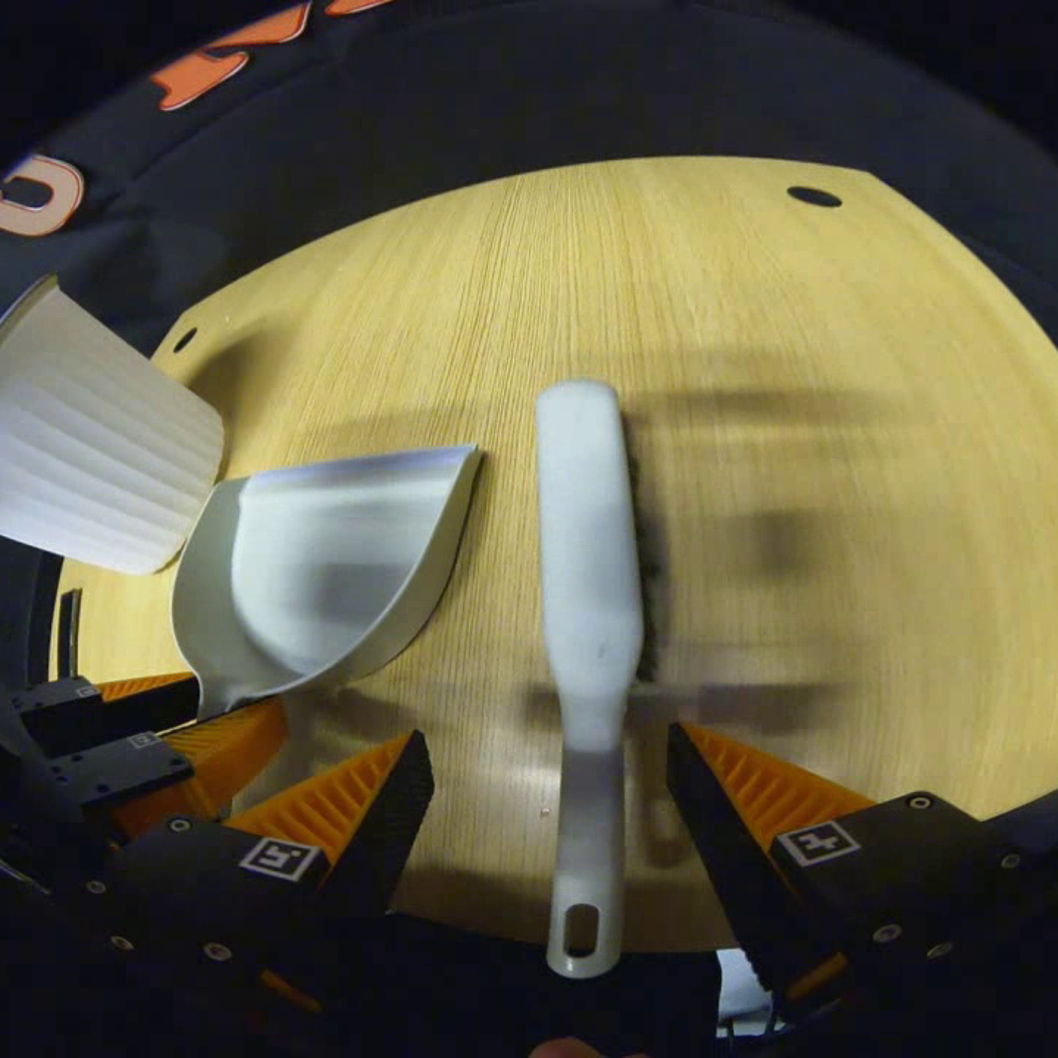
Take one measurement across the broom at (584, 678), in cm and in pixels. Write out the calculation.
True span: about 2.8 cm
Edges: (554, 679), (636, 677)
Apparent span = sqrt((636 - 554)^2 + (679 - 677)^2) = 82 px
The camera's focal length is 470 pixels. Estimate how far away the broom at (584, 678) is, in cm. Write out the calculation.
Distance from the camera = focal length * true span / apparent span = 470 * 2.8 / 82 = 16.0 cm
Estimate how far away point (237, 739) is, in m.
0.160
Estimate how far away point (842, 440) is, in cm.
18.6
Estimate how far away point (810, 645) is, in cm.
16.4
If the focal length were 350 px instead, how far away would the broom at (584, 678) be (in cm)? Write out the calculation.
Distance from the camera = focal length * true span / apparent span = 350 * 2.8 / 82 = 12.0 cm
